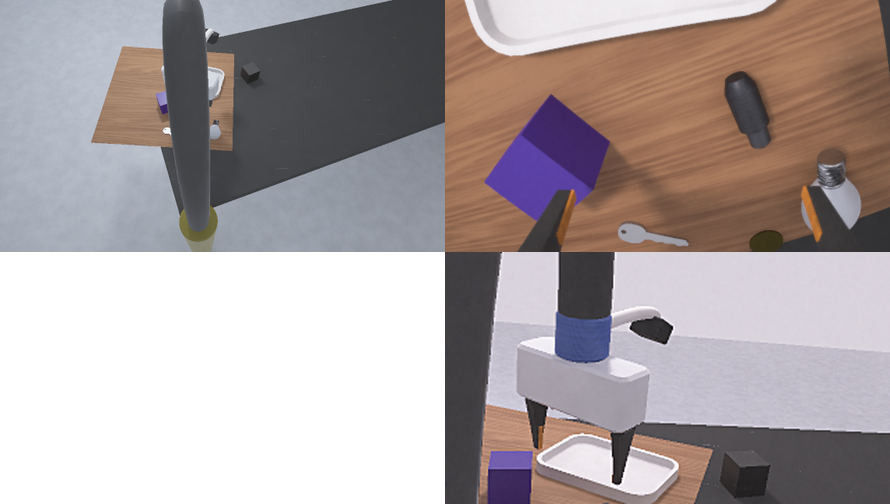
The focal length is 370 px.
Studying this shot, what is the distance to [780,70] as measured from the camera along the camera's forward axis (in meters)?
0.192

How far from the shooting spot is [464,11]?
0.604 feet

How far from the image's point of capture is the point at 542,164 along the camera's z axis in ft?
0.581

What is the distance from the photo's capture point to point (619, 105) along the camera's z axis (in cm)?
20.8

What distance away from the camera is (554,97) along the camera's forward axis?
8.18 inches

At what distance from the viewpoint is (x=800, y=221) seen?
0.248 meters

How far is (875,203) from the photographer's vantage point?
9.36 inches
